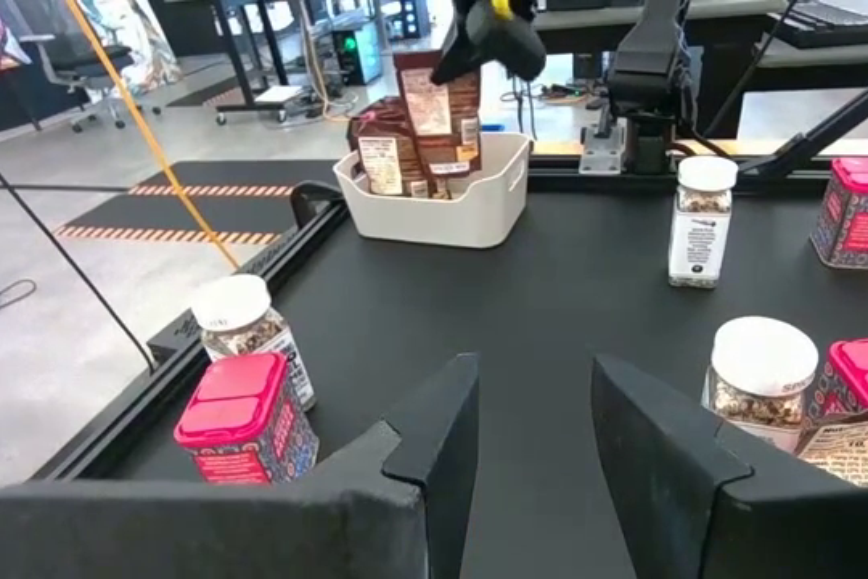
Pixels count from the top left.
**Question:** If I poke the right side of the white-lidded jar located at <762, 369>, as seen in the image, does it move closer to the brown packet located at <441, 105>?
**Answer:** yes

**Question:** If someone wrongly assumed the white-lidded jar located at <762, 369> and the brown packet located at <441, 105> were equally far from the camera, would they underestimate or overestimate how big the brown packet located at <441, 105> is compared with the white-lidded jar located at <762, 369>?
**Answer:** underestimate

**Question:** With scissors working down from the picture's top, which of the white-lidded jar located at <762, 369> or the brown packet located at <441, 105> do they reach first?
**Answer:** the brown packet

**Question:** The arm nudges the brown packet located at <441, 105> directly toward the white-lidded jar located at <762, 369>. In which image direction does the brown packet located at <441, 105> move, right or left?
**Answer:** right

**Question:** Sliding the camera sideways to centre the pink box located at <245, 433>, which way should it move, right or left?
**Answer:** left

